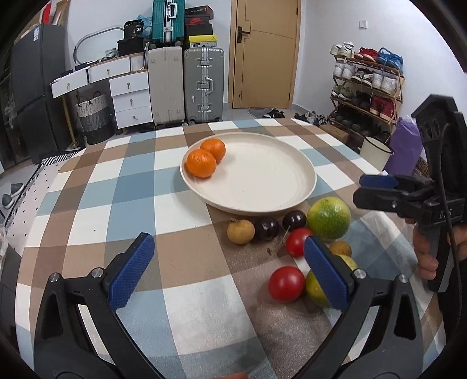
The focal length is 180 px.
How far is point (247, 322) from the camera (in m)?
0.13
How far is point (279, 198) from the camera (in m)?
0.26
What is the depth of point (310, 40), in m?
1.68
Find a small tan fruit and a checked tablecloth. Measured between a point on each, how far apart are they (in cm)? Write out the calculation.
Small tan fruit: pixel (240, 231), depth ≈ 18.5 cm
Checked tablecloth: pixel (131, 186), depth ≈ 26.8 cm
Gap across the image ≈ 18.1 cm
Depth gap = 26.8 - 18.5 = 8.3 cm
Distance = √(gap across the image² + depth gap²) = √(18.1² + 8.3²) = 19.9 cm
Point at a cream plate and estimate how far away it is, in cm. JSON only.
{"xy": [262, 204], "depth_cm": 24.6}
